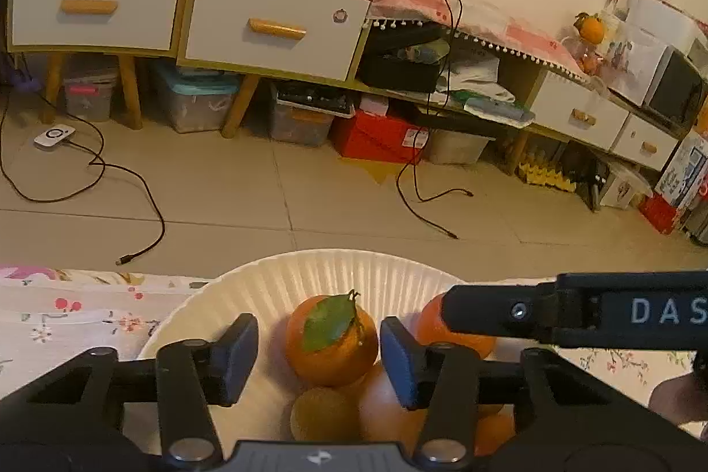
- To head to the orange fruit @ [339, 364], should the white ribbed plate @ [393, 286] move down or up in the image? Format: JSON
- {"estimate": "down"}
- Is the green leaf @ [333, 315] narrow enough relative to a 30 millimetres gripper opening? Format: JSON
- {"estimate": true}
